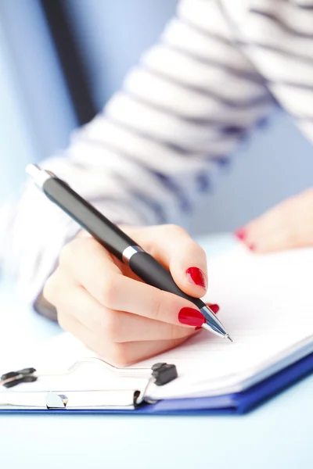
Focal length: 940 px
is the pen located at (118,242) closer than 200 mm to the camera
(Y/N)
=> N.
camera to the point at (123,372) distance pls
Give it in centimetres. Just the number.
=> 41.8
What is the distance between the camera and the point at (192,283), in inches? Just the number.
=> 16.8
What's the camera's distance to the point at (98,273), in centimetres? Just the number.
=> 44.0
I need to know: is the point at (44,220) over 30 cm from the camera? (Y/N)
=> Y.
